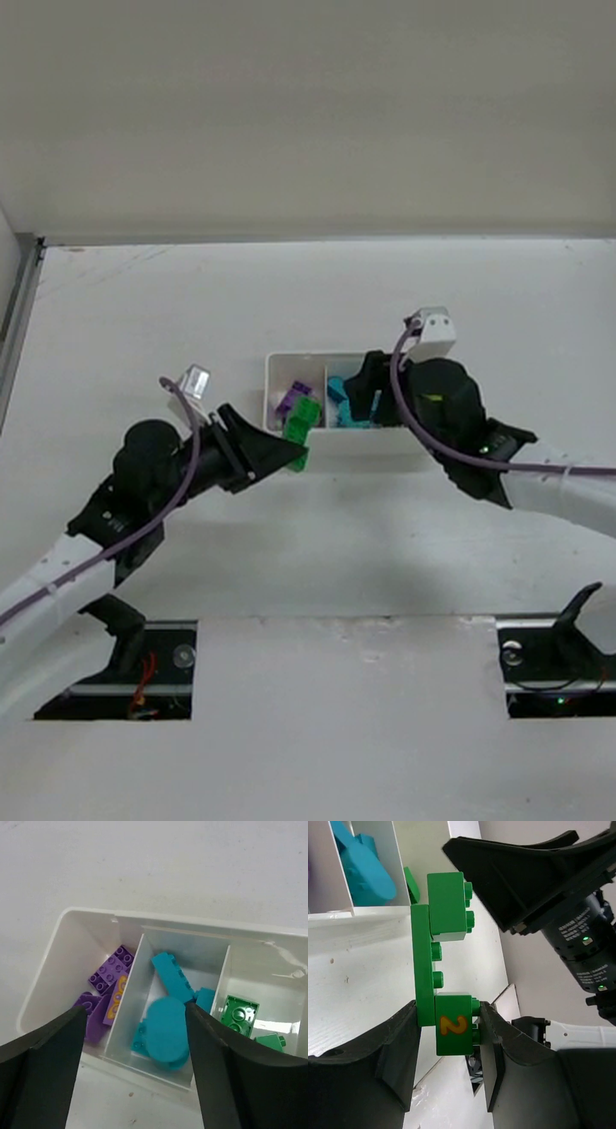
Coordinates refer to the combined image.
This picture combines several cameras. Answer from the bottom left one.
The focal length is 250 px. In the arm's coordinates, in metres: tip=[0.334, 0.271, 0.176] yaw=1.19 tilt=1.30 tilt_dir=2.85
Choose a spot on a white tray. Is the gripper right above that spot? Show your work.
White tray: at (60, 968)
Where the gripper would land: (171, 1035)
Gap right in the image: about -0.119 m
Gap up in the image: about 0.079 m
Image right, in the arm's axes = (cos(yaw), sin(yaw)) = (cos(1.19), sin(1.19)) = (0.372, 0.928)
Image up, in the arm's axes = (-sin(yaw), cos(yaw)) = (-0.928, 0.372)
Move = gap right * image right + gap up * image up = -0.119 * (0.372, 0.928) + 0.079 * (-0.928, 0.372) = (-0.118, -0.081) m
New position = tip + move = (0.334, 0.271) + (-0.118, -0.081) = (0.216, 0.190) m
Distance to move = sqrt((-0.118)^2 + (-0.081)^2) = 0.143 m
Lined up (within 0.02 m)? 0.143 >= 0.02, so no
